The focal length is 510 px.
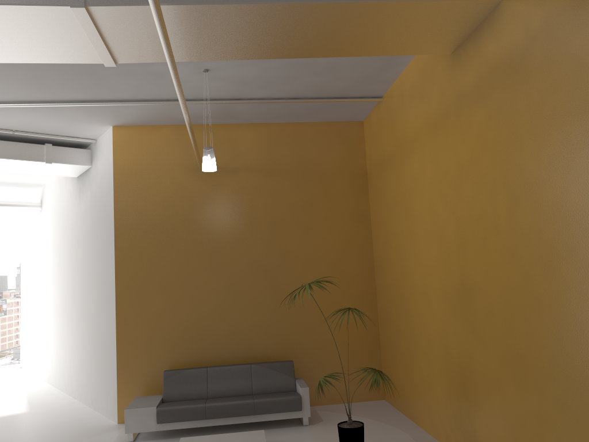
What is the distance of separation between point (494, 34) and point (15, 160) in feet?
24.1

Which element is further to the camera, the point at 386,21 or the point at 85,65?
the point at 85,65

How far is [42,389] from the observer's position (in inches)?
416

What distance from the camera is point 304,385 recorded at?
7008 mm

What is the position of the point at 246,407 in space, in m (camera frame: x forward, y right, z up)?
(6.67, -0.63, -2.44)

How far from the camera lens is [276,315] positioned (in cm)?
794

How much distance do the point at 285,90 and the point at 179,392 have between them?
14.6 ft

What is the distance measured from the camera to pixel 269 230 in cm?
808

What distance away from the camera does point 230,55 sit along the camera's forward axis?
4726mm

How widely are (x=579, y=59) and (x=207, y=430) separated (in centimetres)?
607

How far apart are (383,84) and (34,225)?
32.9 ft

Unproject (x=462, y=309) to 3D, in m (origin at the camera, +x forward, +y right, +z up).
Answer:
(5.11, 1.68, -0.89)

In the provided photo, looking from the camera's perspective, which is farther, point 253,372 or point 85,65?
point 253,372

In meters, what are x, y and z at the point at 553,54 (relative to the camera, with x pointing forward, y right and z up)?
(3.53, 1.79, 1.15)

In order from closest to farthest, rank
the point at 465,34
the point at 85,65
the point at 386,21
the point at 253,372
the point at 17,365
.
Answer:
the point at 386,21 → the point at 465,34 → the point at 85,65 → the point at 253,372 → the point at 17,365

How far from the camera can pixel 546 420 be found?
380cm

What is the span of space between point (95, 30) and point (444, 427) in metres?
5.26

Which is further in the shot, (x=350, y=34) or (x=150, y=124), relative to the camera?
(x=150, y=124)

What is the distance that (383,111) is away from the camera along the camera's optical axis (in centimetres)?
737

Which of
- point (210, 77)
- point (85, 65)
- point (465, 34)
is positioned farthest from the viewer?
point (210, 77)

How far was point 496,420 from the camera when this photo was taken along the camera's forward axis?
14.9ft

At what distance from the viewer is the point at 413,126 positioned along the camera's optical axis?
20.4 feet

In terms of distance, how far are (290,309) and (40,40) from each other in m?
5.16
